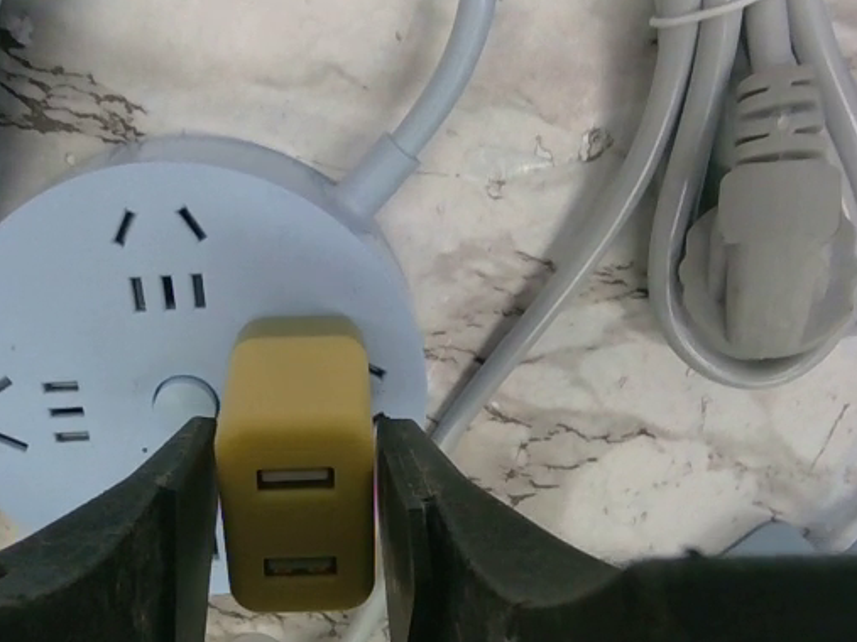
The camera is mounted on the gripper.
> The round blue socket hub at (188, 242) — how far ahead of the fingertips along the approach axis? Measure in mm. Just the number.
29
> Should the hand be moved left or right to match up with the round blue socket hub?
left
> fingers to the yellow plug how far
Measure in mm. Just the number.
29
